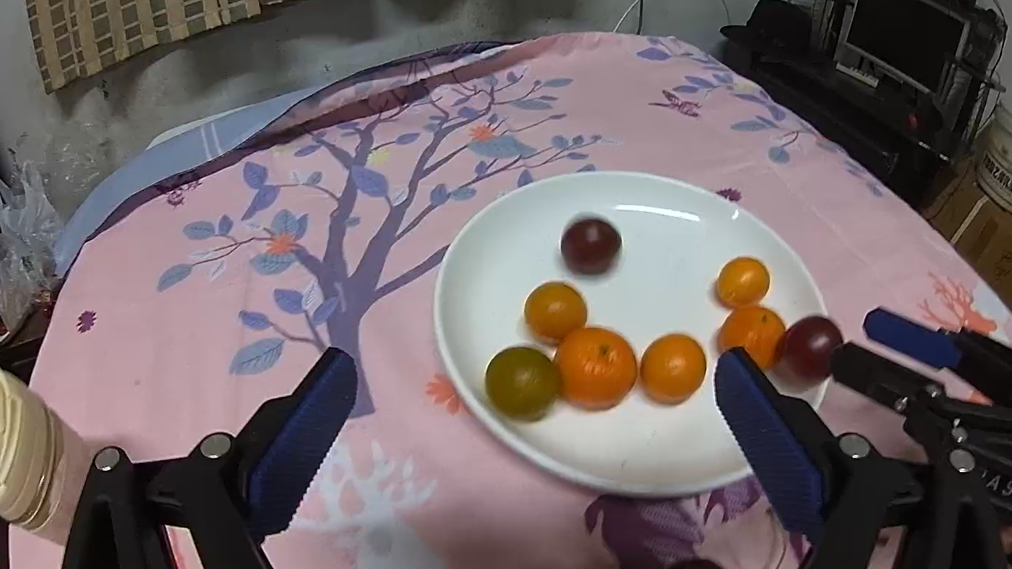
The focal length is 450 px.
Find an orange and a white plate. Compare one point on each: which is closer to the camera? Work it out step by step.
Orange: pixel (595, 359), depth ≈ 21.8 cm
White plate: pixel (679, 232), depth ≈ 34.2 cm
Comparison: 21.8 < 34.2
Answer: orange
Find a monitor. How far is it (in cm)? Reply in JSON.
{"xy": [892, 30], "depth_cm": 97.4}
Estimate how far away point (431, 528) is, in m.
0.18
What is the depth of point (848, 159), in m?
0.46
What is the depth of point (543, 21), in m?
1.07
